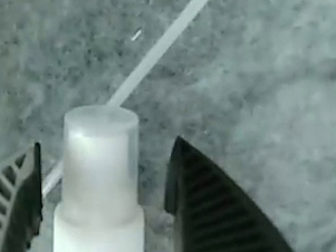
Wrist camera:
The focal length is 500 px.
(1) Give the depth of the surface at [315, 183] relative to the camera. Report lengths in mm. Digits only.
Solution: 135
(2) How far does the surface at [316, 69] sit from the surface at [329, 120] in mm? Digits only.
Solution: 13
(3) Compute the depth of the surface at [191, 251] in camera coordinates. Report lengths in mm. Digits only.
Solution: 96
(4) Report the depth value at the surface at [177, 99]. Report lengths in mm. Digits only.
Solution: 124
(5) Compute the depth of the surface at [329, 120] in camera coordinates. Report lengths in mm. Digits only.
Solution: 130
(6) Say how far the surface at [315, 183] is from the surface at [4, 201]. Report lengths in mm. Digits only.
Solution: 78
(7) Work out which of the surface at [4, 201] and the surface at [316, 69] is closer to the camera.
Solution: surface at [4, 201]
